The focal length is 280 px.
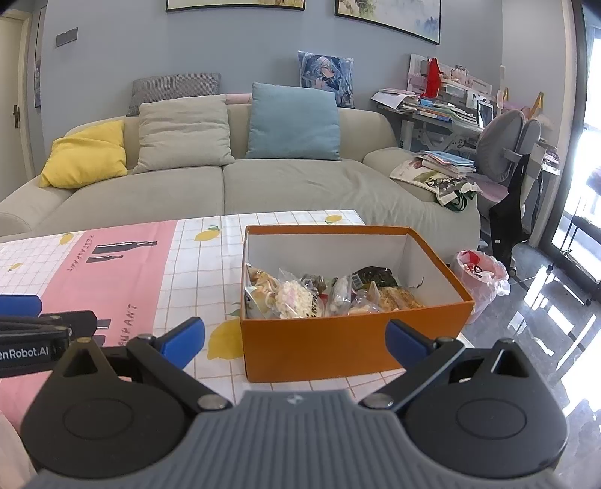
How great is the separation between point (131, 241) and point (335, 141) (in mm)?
1026

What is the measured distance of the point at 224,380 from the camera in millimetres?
335

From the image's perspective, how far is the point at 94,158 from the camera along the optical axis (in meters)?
0.959

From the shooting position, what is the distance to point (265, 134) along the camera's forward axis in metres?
1.235

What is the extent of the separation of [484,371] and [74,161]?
139.5 centimetres

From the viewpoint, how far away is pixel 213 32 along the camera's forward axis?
116.4 cm

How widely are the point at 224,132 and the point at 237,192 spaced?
1.571 feet

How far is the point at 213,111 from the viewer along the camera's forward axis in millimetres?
1174

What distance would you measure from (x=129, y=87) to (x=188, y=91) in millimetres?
409

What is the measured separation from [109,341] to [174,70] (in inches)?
59.05

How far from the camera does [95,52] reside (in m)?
1.008

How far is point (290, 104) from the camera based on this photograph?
48.77 inches

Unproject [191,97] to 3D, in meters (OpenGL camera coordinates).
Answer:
(-0.509, 0.761, -1.159)

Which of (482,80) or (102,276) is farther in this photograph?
(482,80)

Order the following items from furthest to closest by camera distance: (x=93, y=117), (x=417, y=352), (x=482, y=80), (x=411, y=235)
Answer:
(x=482, y=80) > (x=93, y=117) > (x=411, y=235) > (x=417, y=352)

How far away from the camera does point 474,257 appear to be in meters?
1.002

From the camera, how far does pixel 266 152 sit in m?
1.252

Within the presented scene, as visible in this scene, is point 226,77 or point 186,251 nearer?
point 186,251

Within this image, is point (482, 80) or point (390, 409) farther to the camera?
point (482, 80)

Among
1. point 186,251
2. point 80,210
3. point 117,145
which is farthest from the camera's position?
point 117,145

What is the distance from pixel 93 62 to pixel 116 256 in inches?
57.37

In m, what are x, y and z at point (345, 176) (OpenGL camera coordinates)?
(0.194, 0.302, -1.067)

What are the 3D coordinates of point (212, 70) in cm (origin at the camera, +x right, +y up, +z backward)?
(-46.6, 102.0, -128.3)
